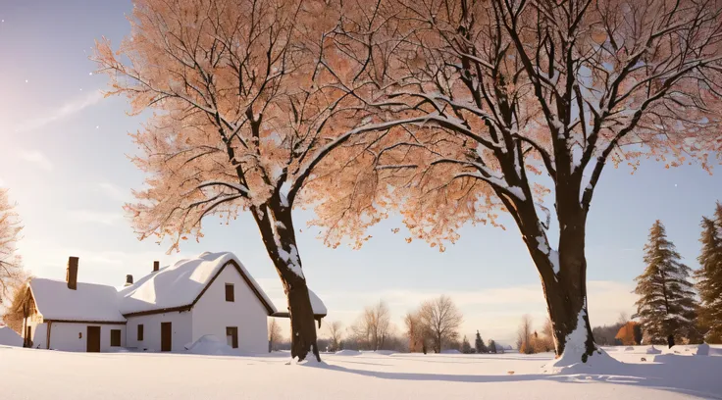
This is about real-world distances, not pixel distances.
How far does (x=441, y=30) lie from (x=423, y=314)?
184ft

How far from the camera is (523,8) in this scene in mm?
11781

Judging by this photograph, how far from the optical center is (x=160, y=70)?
44.8 ft

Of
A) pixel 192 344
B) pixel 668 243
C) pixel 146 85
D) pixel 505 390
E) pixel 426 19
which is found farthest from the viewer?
pixel 668 243

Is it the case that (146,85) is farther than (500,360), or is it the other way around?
(500,360)

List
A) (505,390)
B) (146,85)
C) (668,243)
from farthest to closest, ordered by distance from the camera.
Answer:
(668,243)
(146,85)
(505,390)

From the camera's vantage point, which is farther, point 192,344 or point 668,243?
point 668,243

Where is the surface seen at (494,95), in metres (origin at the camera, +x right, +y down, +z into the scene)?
(3.47, -2.71, 13.31)

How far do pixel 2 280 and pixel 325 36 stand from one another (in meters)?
38.8

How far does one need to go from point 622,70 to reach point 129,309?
34.6 metres

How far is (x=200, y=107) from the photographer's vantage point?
43.1 ft

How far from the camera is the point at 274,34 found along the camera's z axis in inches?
524

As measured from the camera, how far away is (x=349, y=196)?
14531 millimetres

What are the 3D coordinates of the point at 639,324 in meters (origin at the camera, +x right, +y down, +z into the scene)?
(22.70, 10.13, 41.97)

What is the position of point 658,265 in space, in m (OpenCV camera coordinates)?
(22.08, 4.84, 38.12)

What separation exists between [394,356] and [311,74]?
1618 cm

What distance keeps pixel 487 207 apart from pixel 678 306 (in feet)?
93.0

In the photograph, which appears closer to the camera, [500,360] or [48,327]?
[500,360]

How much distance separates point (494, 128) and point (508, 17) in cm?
277

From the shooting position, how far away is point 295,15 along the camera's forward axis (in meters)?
12.9

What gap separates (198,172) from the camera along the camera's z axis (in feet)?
47.7

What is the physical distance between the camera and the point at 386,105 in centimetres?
1323

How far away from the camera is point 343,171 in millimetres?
14719
